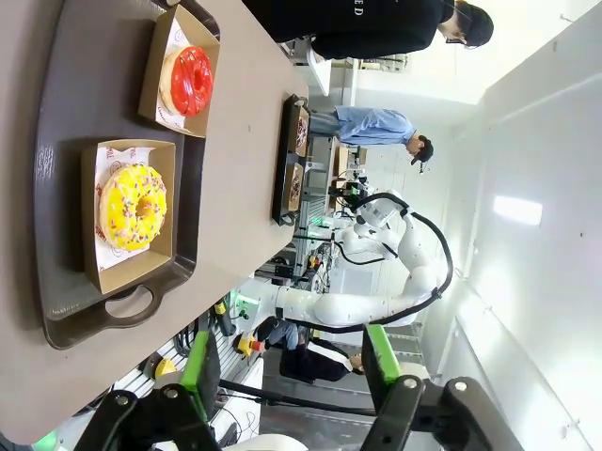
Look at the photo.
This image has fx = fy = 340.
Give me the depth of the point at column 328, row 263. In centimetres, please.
330.2 cm.
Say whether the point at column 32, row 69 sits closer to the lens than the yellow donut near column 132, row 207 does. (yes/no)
Yes.
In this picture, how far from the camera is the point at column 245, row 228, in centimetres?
77.8 cm.
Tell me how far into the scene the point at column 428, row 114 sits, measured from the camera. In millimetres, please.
4440 mm.
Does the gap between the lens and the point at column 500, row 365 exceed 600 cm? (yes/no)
No.
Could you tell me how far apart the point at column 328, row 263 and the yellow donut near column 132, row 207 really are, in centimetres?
304.7 cm.
